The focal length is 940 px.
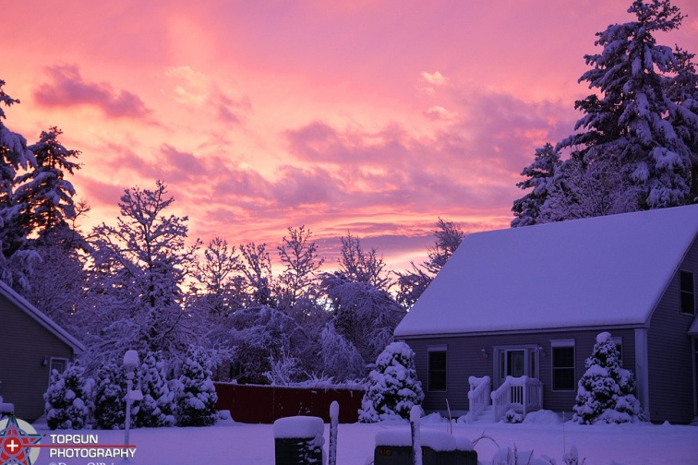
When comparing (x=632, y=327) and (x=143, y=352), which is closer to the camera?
(x=632, y=327)

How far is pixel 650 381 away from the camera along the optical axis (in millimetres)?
30124

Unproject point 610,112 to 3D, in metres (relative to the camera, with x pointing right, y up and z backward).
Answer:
(15.23, 7.01, -54.80)

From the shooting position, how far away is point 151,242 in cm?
4068

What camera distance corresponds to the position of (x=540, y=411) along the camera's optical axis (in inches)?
1235

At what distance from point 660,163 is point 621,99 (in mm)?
6254

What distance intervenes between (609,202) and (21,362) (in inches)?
1240

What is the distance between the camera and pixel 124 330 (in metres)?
39.1

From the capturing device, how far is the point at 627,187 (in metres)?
51.5

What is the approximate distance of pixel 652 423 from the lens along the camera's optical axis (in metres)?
29.5

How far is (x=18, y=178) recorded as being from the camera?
186ft

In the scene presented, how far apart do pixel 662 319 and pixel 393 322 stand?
20.5m

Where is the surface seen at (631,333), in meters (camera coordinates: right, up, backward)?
(9.13, -3.27, -30.50)

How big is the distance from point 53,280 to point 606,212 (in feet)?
100

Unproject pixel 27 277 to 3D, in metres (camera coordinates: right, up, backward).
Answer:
(-17.47, -2.43, -50.98)

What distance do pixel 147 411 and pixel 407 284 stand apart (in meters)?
22.3

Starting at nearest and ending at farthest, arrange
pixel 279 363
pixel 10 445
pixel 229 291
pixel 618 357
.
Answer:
pixel 10 445 < pixel 618 357 < pixel 279 363 < pixel 229 291

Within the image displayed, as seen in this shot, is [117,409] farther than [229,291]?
No

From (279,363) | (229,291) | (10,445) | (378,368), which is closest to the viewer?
(10,445)

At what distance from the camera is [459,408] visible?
113 ft

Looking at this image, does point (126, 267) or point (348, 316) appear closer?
point (126, 267)

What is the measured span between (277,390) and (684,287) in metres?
16.8

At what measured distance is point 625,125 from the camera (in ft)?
173
